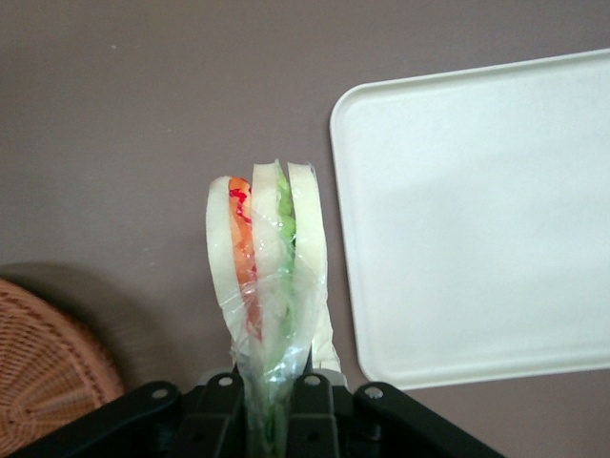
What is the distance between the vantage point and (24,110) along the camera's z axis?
33.5 centimetres

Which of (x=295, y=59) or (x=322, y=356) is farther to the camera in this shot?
(x=295, y=59)

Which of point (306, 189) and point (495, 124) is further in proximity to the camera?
point (495, 124)

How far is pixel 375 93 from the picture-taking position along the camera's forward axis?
1.041 ft

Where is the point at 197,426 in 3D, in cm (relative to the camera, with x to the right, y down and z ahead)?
(-2.7, 4.7, 8.9)

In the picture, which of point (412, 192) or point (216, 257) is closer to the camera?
point (216, 257)

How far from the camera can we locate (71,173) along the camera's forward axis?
337 mm

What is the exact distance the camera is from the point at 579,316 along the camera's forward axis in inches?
12.69

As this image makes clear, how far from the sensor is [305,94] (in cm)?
32.3

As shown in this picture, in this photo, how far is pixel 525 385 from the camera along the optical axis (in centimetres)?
33.0

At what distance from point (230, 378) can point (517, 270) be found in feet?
0.96

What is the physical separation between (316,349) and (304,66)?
262 mm

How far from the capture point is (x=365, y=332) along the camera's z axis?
1.080ft

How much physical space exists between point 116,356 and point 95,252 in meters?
0.10

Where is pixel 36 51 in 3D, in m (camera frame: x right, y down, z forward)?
(-0.243, -0.164, 0.331)

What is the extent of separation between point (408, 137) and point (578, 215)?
6.34 inches

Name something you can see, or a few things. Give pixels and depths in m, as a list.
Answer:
- sandwich (270, 277): 0.144 m
- cream tray (477, 218): 0.321 m
- basket (49, 372): 0.330 m

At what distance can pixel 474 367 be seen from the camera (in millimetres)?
328
